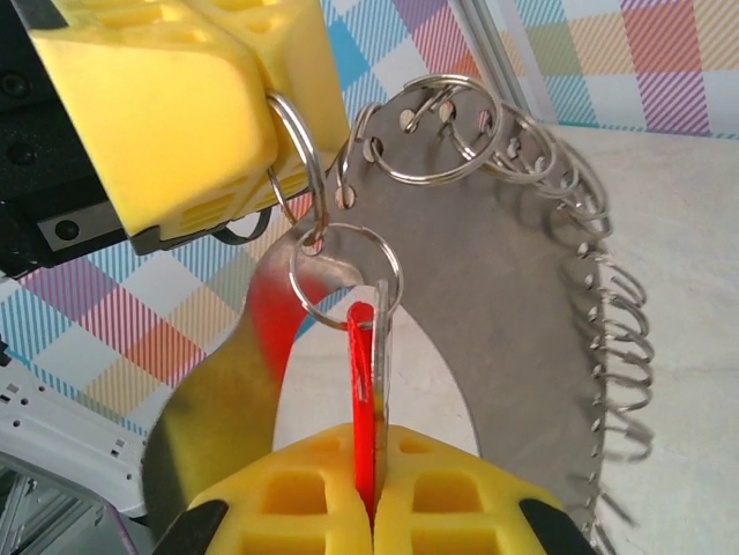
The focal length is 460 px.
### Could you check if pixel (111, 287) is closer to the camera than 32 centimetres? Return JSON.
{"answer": false}

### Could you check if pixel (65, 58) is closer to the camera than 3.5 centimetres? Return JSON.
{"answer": false}

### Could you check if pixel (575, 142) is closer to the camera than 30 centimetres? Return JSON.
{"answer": false}

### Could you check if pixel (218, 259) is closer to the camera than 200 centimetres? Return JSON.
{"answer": true}

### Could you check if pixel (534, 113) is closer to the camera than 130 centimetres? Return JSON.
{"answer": true}

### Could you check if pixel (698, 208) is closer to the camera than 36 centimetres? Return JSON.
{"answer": false}

